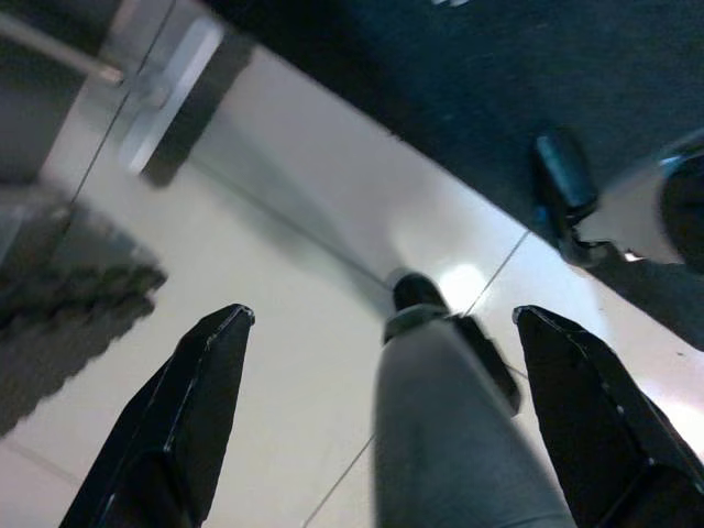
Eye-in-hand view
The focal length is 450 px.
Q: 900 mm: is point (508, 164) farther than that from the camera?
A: No
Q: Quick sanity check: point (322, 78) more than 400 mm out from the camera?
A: Yes
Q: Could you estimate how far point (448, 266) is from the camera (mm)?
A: 658 mm
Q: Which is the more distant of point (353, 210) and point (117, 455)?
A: Point (353, 210)
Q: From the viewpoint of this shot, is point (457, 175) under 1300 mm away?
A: Yes
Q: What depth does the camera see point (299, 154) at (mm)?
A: 647 mm
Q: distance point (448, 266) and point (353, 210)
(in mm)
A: 162 mm
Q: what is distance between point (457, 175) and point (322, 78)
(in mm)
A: 234 mm
